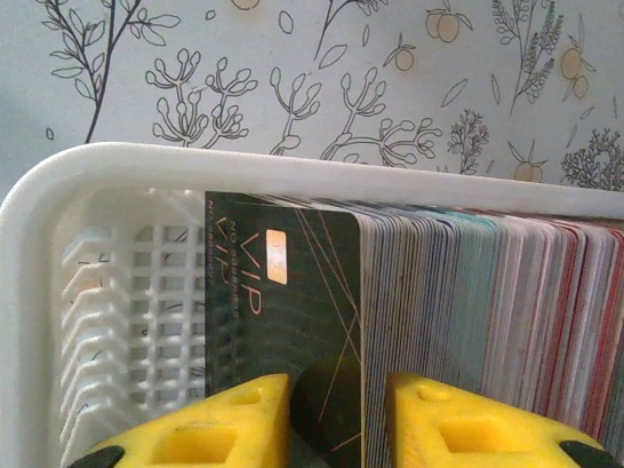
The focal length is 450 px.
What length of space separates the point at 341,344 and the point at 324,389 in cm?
1.1

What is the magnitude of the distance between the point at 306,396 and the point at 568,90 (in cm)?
15.8

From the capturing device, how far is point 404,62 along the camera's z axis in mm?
146

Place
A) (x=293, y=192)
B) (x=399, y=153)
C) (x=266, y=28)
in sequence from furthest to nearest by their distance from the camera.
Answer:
(x=399, y=153)
(x=266, y=28)
(x=293, y=192)

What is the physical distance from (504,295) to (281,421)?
0.202 ft

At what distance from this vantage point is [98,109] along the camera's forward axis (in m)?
0.120

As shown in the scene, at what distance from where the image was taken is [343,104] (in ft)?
0.466

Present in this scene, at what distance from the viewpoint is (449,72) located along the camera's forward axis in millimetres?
152

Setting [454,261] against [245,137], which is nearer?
[454,261]

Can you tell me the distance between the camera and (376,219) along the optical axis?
0.282ft

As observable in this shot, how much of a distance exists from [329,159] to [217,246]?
0.050 metres

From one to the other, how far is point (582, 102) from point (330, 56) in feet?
0.368

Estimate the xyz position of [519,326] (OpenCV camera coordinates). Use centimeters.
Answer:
(5.4, 2.4, 11.3)

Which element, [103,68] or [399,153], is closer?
[103,68]

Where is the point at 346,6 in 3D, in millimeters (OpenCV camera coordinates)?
(11, -70, 135)

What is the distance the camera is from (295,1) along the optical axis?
130 mm

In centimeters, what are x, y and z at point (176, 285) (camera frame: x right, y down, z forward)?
(-3.9, 1.5, 13.3)

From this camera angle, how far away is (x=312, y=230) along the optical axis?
0.289ft

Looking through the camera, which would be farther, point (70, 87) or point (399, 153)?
point (399, 153)

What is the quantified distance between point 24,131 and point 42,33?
0.97 inches

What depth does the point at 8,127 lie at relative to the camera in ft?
0.375

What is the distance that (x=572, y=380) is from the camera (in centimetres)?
12.5

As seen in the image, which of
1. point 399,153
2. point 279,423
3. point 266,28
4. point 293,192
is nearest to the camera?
point 279,423
